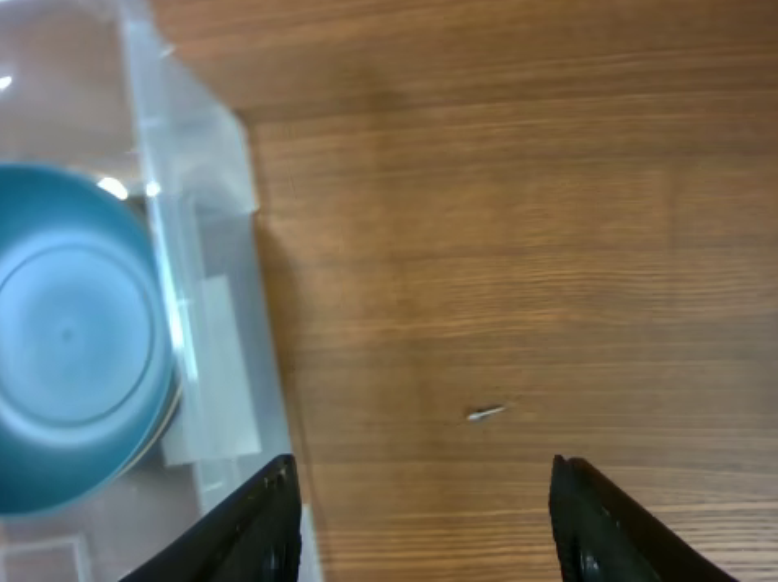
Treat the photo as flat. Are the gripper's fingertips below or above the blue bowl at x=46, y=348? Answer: below
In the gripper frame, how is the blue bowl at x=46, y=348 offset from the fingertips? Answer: left: 0.265m, then down: 0.112m, then forward: 0.229m
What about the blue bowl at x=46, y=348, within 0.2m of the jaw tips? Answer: no
